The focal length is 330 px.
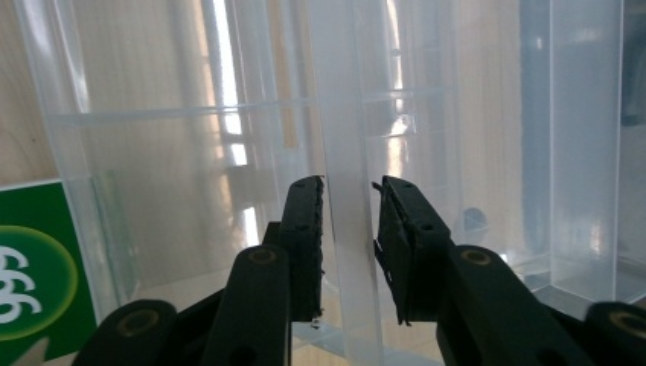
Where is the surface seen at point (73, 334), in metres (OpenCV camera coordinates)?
(-0.119, 0.073, 0.157)

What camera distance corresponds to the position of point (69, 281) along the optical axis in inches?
6.09

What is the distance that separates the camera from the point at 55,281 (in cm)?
15.3

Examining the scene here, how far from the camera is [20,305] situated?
0.489 ft

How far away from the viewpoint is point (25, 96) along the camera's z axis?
0.683ft

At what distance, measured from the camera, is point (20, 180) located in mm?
210

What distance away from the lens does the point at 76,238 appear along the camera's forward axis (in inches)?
6.09

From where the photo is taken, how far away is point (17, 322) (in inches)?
5.87

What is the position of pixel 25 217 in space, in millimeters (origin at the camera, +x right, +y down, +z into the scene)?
(-133, 16, 147)

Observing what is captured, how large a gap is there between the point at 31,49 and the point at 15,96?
0.102 ft

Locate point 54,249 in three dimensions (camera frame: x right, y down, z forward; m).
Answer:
(-0.124, 0.031, 0.152)

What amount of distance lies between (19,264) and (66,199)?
34 mm

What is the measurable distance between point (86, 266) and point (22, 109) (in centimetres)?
12.6

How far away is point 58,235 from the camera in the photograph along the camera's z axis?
15.2 cm

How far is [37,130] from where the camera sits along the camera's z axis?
0.694ft
